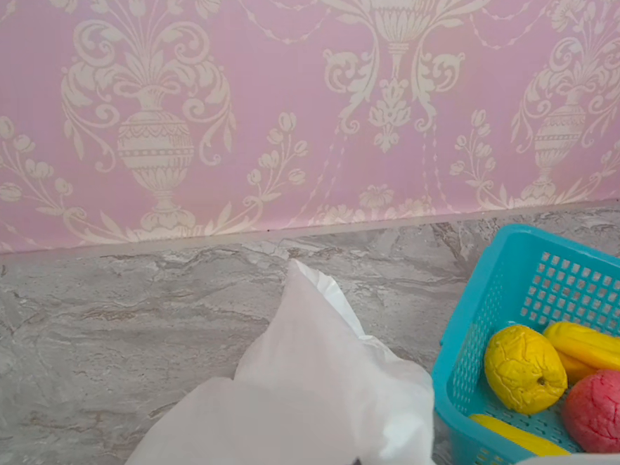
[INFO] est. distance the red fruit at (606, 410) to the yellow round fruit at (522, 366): 8 centimeters
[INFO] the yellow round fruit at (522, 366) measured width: 7 centimeters
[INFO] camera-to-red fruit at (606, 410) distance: 42 centimeters
